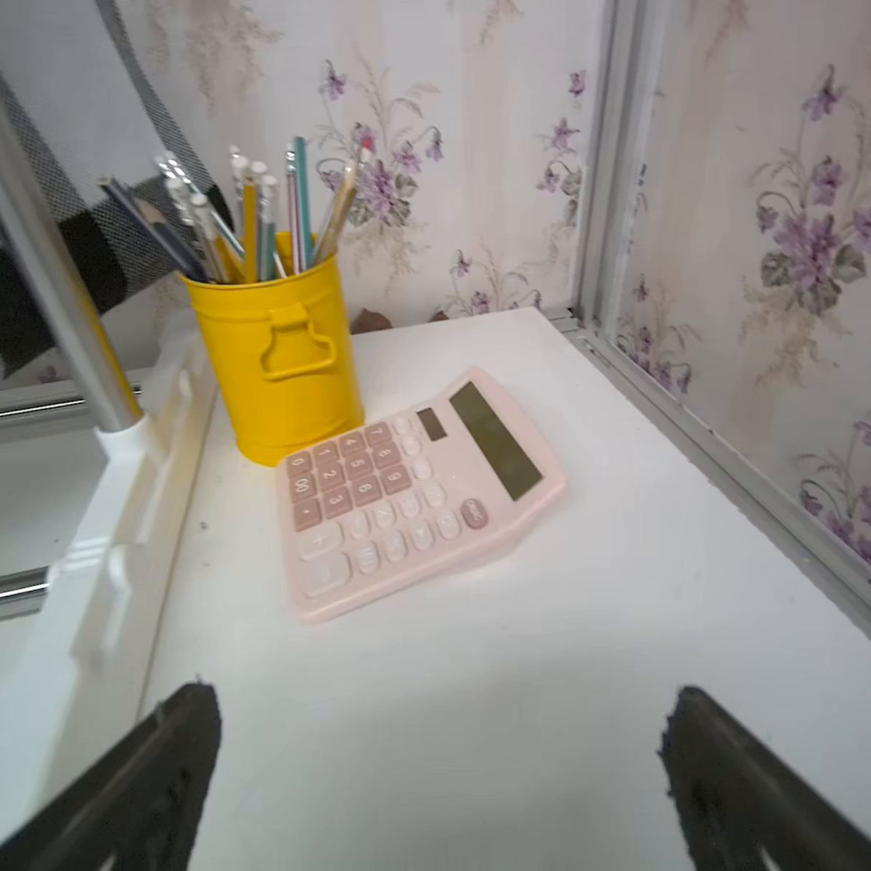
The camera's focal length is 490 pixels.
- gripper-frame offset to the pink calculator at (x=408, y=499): 14 millimeters to the left, 57 millimeters down, 153 millimeters forward
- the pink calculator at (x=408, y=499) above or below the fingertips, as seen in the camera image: above
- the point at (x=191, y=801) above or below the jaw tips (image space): below
